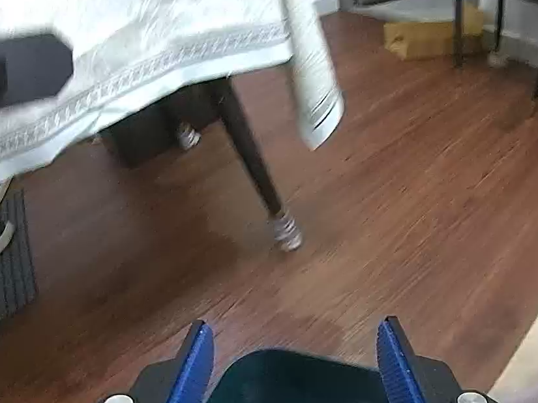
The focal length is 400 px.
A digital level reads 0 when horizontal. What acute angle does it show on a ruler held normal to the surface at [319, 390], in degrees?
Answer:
3
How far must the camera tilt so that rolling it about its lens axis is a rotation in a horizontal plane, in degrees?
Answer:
49
